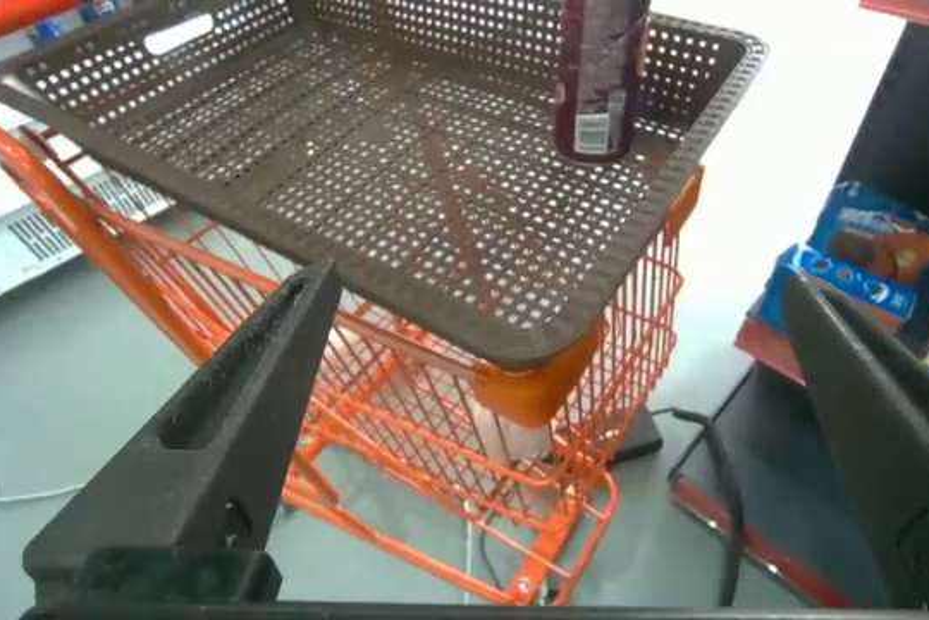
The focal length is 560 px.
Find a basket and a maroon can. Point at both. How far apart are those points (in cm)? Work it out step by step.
Basket: pixel (308, 155), depth ≈ 48.8 cm
Maroon can: pixel (592, 76), depth ≈ 39.5 cm
Difference across the image ≈ 23.6 cm
Depth difference = 48.8 - 39.5 = 9.3 cm
Total distance = sqrt(difference across the image^2 + depth difference^2) = sqrt(23.6^2 + 9.3^2) = 25.4 cm
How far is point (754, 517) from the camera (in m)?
1.03
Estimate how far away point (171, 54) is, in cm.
54.8
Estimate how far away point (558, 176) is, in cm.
45.4
